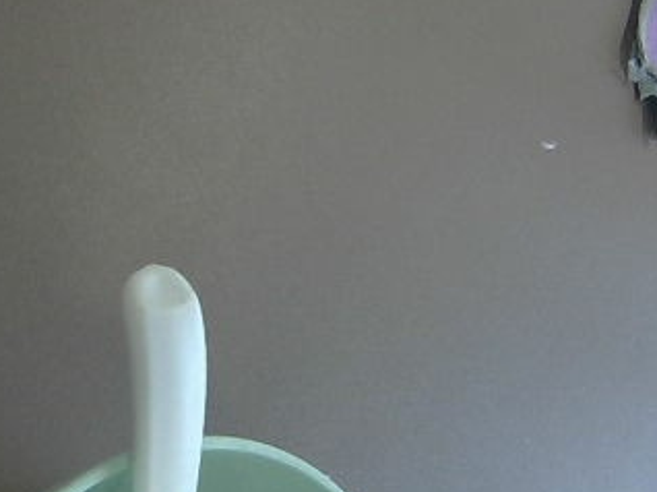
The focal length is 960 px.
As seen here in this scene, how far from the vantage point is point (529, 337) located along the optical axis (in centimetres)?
40.0

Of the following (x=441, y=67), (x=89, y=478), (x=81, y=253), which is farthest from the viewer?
(x=441, y=67)

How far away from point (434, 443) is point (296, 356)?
68mm

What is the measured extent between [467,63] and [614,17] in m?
0.13

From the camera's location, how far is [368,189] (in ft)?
1.16

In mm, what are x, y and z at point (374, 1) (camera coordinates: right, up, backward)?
(18, 97, -378)

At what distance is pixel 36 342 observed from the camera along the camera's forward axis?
257 mm

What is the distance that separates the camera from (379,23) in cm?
37.7

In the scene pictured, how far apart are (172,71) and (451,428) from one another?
164 millimetres

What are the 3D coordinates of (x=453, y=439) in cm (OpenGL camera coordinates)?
(4.5, -7.0, -35.8)

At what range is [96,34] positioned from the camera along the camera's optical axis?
0.29m

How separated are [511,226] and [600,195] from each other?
0.07 meters

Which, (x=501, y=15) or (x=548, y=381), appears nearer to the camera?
(x=548, y=381)

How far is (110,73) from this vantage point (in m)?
0.29

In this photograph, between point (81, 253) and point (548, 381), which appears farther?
point (548, 381)

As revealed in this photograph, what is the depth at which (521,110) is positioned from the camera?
0.43m

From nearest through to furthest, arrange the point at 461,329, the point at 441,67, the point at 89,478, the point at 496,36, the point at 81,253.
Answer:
the point at 89,478
the point at 81,253
the point at 461,329
the point at 441,67
the point at 496,36

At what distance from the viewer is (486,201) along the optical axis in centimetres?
39.9

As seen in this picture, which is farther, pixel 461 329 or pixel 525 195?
pixel 525 195

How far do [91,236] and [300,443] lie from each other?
0.10 m

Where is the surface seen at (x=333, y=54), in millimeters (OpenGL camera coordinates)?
(2, 71, -356)

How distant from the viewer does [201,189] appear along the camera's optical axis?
0.30 m

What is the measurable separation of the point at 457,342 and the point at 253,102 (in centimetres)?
12.1
